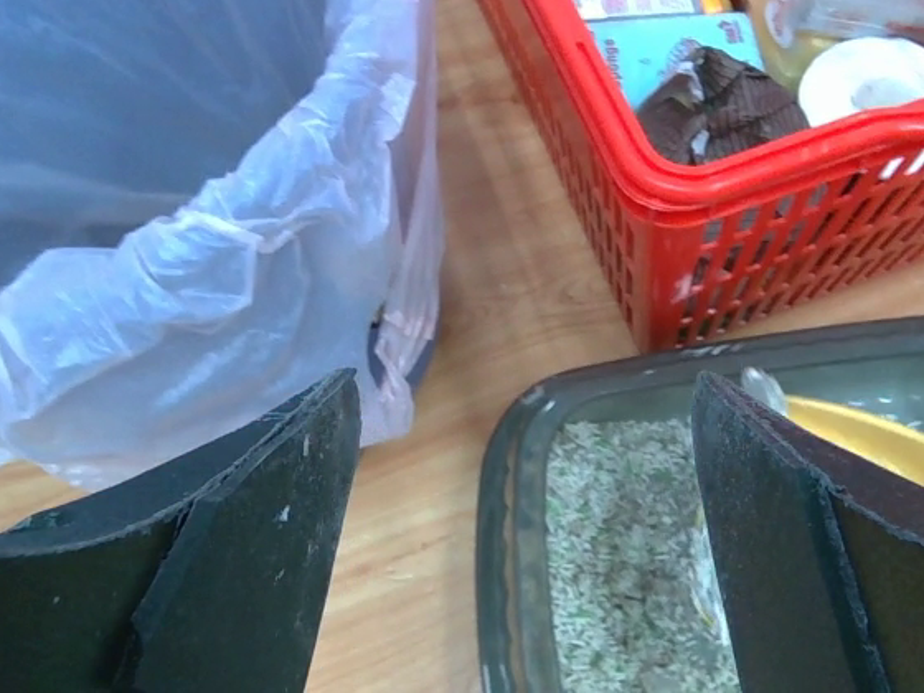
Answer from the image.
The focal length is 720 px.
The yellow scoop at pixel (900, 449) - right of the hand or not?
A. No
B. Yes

B.

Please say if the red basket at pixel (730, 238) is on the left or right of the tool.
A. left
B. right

B.

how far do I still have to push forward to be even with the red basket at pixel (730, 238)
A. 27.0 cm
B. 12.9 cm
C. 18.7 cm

B.

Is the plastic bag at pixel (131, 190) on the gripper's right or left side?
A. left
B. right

A.

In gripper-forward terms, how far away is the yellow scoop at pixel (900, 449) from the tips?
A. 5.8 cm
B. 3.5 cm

A.

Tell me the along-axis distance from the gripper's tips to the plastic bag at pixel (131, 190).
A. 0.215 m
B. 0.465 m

A.

